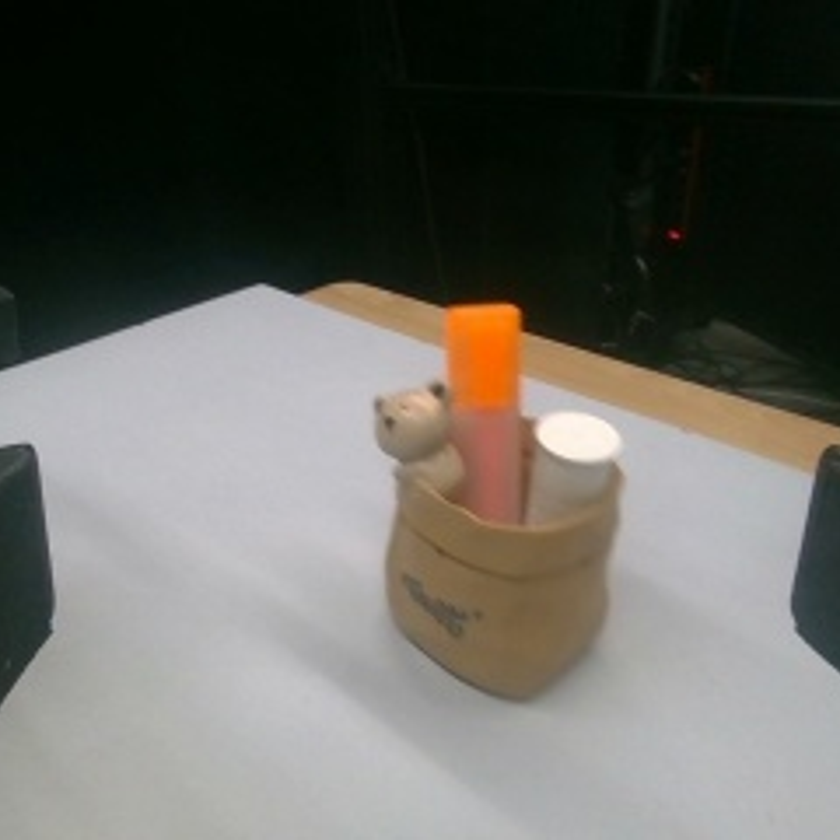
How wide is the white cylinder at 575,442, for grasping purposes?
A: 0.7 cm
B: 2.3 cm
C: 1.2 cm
B: 2.3 cm
